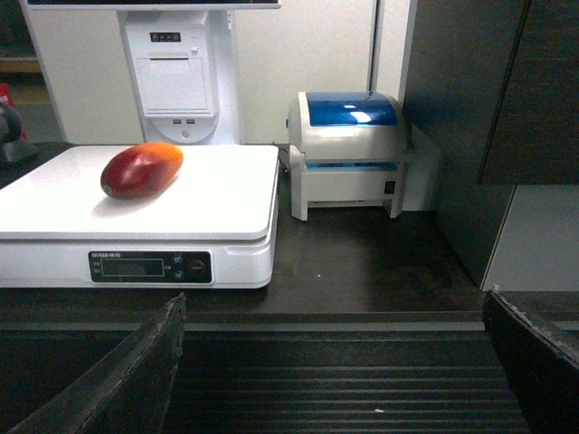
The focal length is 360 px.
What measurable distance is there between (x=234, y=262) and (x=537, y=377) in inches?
12.85

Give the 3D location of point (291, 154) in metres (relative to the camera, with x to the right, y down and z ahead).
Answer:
(-0.008, -0.099, 0.516)

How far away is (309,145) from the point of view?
1.651ft

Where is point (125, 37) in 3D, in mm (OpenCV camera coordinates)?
(-273, -296, 576)

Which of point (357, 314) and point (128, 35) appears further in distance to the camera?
point (128, 35)

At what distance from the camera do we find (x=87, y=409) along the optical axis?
6.4 cm

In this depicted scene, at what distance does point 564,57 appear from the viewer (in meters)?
0.250

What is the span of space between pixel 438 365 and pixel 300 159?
0.315m

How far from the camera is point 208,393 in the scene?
0.448m

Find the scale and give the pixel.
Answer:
[216, 194]

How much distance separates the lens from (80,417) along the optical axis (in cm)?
6.2

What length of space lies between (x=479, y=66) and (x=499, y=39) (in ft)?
0.093

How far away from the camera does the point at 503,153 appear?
0.921 feet

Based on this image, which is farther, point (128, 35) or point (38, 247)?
point (128, 35)

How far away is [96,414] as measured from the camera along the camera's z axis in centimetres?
6.3

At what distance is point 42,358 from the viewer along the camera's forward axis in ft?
1.366

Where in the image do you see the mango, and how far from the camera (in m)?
[141, 169], 0.403 m

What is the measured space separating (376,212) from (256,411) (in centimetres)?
34.1

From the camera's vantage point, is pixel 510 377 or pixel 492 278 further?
pixel 492 278
